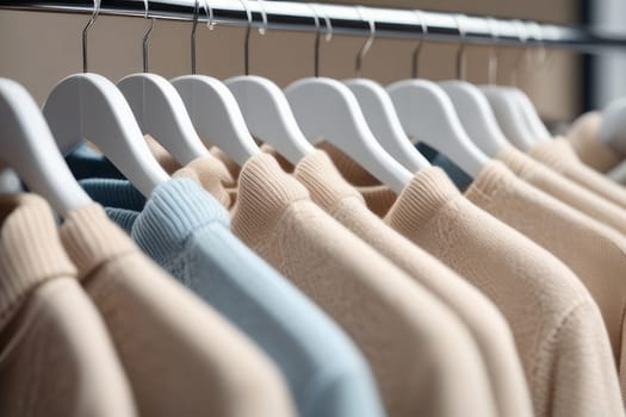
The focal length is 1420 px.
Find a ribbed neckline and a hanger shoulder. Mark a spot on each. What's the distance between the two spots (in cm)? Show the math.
Ribbed neckline: pixel (175, 217), depth: about 126.0 cm
Hanger shoulder: pixel (101, 126), depth: about 141.7 cm
Difference across the image: about 12.6 cm
Depth difference = 141.7 - 126.0 = 15.7 cm
Straight-line distance = sqrt(difference across the image^2 + depth difference^2) = sqrt(12.6^2 + 15.7^2) = 20.1 cm
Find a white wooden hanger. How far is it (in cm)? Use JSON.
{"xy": [342, 126], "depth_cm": 159.0}
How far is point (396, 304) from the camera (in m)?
1.185
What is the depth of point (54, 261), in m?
1.168
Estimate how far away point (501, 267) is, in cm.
140.4
